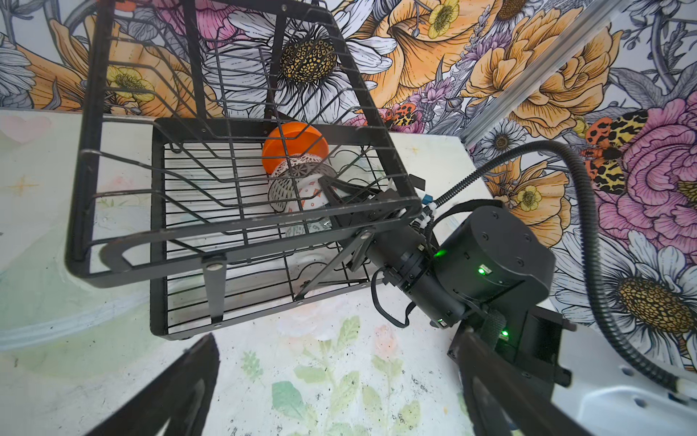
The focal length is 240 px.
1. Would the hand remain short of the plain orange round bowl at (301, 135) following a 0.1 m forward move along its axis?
yes
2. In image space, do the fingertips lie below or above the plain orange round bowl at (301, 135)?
below
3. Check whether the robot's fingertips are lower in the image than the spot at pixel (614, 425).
no
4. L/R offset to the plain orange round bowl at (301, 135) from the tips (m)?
left: 0.054 m
